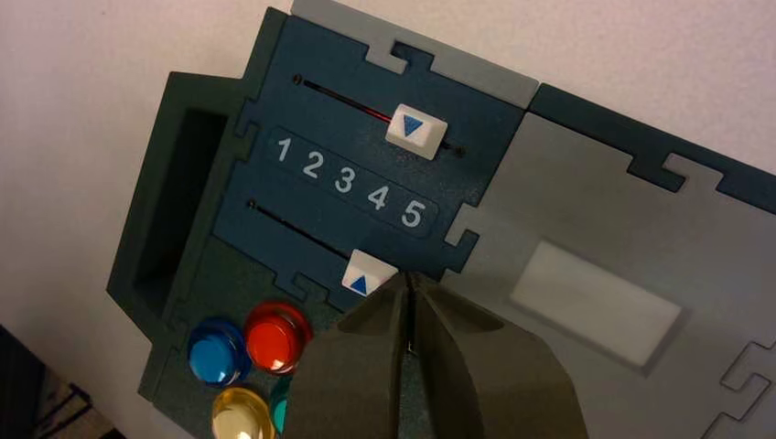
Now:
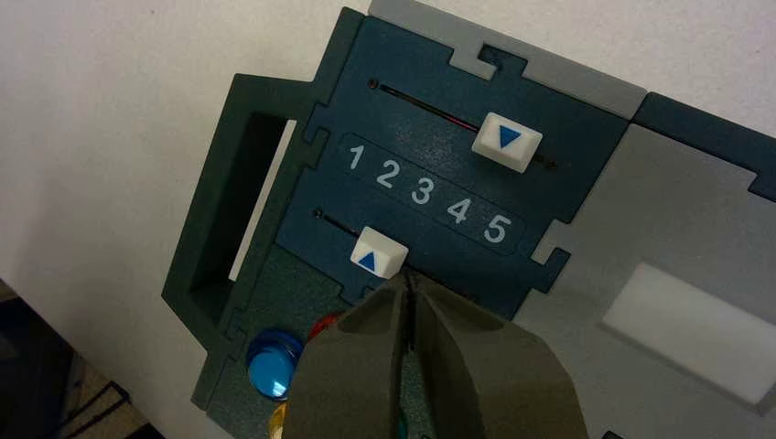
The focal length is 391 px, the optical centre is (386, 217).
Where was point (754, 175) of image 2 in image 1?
[631, 157]
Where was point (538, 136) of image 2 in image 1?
[443, 125]
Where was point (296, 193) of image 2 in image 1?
[230, 185]
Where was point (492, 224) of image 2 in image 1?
[409, 209]
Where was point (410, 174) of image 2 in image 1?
[333, 164]
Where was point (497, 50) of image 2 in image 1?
[407, 46]
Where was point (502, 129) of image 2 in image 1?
[406, 118]
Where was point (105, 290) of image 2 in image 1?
[63, 292]
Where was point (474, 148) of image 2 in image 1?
[387, 138]
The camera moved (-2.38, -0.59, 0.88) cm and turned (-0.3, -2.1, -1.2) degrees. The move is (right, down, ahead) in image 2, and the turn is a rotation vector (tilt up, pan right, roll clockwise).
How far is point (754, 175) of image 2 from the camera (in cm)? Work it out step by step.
Match in image 1: (631, 157)
Lens distortion: small
With the camera's turn undone = (631, 157) rotated by (0.3, 2.1, 1.2) degrees = (653, 159)
Parallax in x = 653 - 754 = -101 px
Pixels from centre = 653 - 386 = 267 px
Depth = (focal length * move right - pixels from centre * move ahead) / parallax = (391 * (-2.38) - 267 * 0.88) / (-101) = (-930.58 - 234.96) / (-101) = -1165.54 / (-101) = 11.5 cm
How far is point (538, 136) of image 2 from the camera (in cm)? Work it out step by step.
Match in image 1: (443, 125)
Lens distortion: small
With the camera's turn undone = (443, 125) rotated by (0.3, 2.1, 1.2) degrees = (460, 124)
Parallax in x = 460 - 538 = -78 px
Pixels from centre = 460 - 386 = 74 px
Depth = (focal length * move right - pixels from centre * move ahead) / parallax = (391 * (-2.38) - 74 * 0.88) / (-78) = (-930.58 - 65.12) / (-78) = -995.7 / (-78) = 12.8 cm
